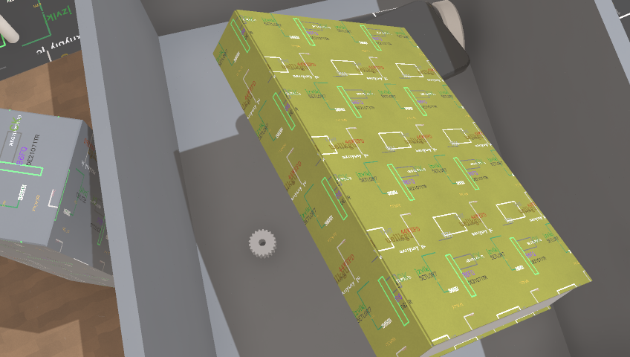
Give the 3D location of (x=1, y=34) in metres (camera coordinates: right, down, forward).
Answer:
(-0.706, -0.324, 1.406)

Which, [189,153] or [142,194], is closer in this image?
[142,194]

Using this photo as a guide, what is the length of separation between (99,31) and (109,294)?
253mm

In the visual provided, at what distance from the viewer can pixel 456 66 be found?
1.637 ft

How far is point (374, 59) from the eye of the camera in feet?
1.368

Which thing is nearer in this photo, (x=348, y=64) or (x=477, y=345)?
(x=348, y=64)

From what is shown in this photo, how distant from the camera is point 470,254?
0.333m

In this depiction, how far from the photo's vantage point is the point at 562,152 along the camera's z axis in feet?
1.439

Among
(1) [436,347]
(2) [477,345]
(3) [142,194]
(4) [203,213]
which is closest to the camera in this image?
(1) [436,347]

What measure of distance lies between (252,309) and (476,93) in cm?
28.1

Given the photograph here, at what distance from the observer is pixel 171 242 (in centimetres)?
43.2

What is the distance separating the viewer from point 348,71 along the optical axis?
1.281ft

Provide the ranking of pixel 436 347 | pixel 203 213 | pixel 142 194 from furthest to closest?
pixel 203 213 → pixel 142 194 → pixel 436 347

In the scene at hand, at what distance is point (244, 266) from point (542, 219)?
252 mm

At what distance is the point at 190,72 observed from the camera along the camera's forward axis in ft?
1.926

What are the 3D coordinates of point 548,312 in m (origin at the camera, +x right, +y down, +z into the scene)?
(0.194, 0.111, 0.518)

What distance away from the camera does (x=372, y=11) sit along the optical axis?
603 millimetres

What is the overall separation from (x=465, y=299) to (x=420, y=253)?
0.031 m

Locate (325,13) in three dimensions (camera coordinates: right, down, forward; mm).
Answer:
(10, -159, 603)

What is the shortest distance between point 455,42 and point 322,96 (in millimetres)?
197

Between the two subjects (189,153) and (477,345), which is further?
(189,153)

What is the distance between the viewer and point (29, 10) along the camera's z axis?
146.5 centimetres

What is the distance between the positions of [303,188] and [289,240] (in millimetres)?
208
